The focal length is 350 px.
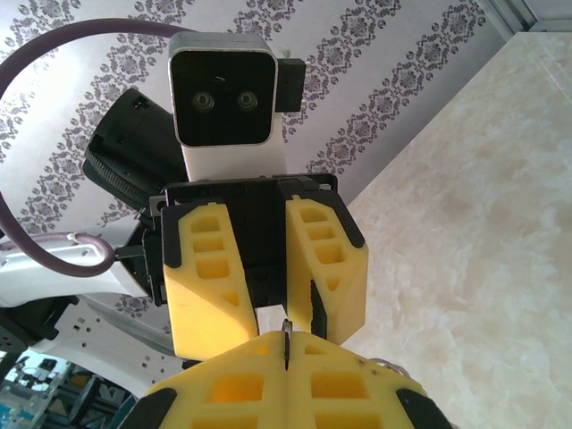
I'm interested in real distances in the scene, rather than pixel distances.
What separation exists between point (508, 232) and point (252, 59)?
364 mm

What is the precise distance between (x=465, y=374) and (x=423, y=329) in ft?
0.236

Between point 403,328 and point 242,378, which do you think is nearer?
point 242,378

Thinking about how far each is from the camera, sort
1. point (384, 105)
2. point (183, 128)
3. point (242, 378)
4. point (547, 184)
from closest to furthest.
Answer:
point (242, 378) < point (183, 128) < point (547, 184) < point (384, 105)

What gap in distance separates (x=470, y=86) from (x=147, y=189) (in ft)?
1.925

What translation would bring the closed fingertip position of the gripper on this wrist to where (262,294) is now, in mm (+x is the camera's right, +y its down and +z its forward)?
(-13, 4, 89)

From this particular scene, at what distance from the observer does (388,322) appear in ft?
1.481

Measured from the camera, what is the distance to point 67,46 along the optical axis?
585mm

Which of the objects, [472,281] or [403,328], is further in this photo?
[403,328]

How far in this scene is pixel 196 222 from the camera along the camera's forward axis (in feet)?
0.446

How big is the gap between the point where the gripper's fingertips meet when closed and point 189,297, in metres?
0.037

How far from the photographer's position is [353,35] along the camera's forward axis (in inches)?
23.99

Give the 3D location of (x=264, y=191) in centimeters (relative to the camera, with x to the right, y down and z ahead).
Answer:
(-1.1, -1.3, 17.0)

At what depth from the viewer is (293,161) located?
28.07 inches

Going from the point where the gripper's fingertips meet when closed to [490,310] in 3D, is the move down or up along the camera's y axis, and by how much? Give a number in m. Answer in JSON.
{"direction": "down", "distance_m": 0.058}

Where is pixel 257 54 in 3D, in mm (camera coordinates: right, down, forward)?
(-11, -65, 140)

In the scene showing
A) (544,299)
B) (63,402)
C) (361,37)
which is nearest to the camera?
(544,299)

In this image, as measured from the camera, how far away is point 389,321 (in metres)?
0.450

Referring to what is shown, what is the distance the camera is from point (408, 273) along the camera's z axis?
1.539 feet

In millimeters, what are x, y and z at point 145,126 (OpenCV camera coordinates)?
(-88, -57, 219)

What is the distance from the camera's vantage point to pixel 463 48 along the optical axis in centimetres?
62.9

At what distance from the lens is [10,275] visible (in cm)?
33.0

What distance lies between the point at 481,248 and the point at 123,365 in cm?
48.8

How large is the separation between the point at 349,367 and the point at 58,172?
2.572ft

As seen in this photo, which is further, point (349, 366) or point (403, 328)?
point (403, 328)

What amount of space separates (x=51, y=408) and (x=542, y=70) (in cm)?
362.5

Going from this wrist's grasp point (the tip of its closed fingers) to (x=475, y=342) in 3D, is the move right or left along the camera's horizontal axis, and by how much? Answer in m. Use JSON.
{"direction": "right", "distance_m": 0.187}
